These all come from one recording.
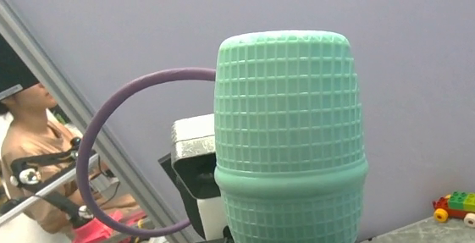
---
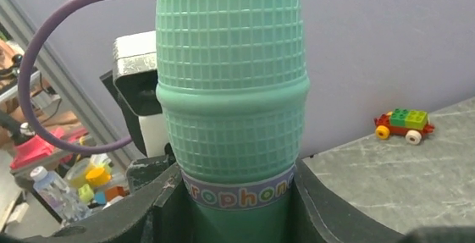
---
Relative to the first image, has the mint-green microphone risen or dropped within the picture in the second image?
Risen
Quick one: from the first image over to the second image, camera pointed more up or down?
Down
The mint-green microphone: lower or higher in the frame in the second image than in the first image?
Higher
